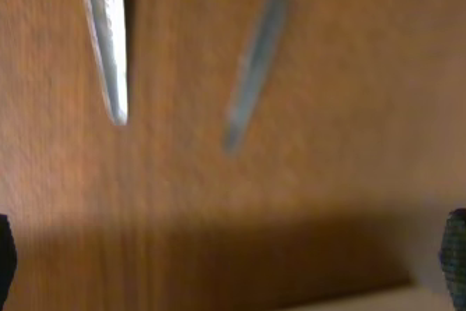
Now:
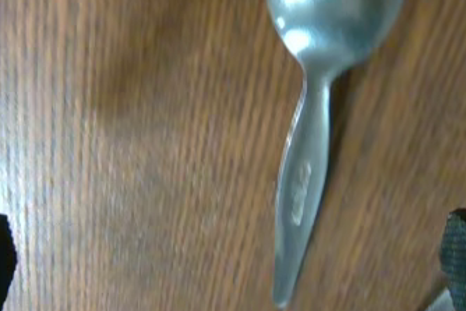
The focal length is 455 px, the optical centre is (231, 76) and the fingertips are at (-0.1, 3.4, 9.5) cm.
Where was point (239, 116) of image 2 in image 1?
out of view
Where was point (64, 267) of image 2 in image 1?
out of view
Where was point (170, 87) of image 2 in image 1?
out of view
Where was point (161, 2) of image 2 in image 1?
out of view
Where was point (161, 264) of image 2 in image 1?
[12, 92]
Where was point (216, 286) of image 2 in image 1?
[63, 108]
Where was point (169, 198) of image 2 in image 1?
[8, 29]
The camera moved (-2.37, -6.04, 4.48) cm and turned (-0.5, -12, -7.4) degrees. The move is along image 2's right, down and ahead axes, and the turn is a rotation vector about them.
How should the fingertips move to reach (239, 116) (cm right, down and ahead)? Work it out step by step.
In image 1: out of view, so can't triangulate
Estimated depth ≈ 11.7 cm
Right of the camera = (x - centre x) × depth / focal length = (239 - 231) × 11.7 / 455 = 0.2 cm
Down from the camera = (y - centre y) × depth / focal length = (116 - 76) × 11.7 / 455 = 1.0 cm
From the fingertips = (right, down, depth) - fingertips = (0.2, 1.0, 11.7) - (-0.1, 3.4, 9.5) = (0.3, -2.4, 2.2) cm
Would closing now pinch that exact spot? no
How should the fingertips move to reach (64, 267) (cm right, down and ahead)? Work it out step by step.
In image 1: out of view, so can't triangulate
Estimated depth ≈ 13.3 cm
Right of the camera = (x - centre x) × depth / focal length = (64 - 231) × 13.3 / 455 = -4.9 cm
Down from the camera = (y - centre y) × depth / focal length = (267 - 76) × 13.3 / 455 = 5.6 cm
From the fingertips = (right, down, depth) - fingertips = (-4.9, 5.6, 13.3) - (-0.1, 3.4, 9.5) = (-4.8, 2.2, 3.8) cm
Would closing now pinch that exact spot? no
